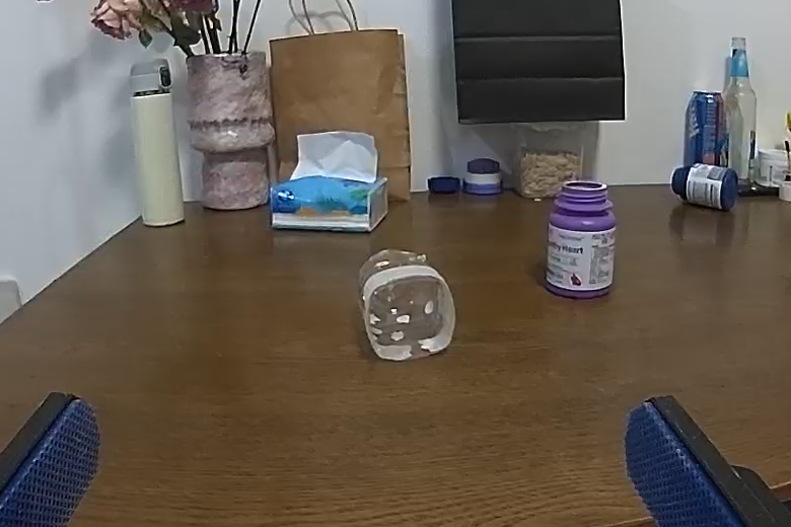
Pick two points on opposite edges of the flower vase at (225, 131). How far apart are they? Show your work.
Actual size ≈ 12.7 cm
Endpoints: (190, 133), (273, 129)
Size in pixels = sqrt((273 - 190)^2 + (133 - 129)^2) = 83 px
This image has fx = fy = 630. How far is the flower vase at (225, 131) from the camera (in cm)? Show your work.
Depth = focal length * actual size / size in pixels = 630 * 12.7 / 83 = 96.4 cm
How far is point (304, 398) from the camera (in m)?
0.403
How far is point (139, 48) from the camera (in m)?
1.000
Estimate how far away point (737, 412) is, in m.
0.336
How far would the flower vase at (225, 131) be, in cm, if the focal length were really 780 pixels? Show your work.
Depth = focal length * actual size / size in pixels = 780 * 12.7 / 83 = 119.3 cm
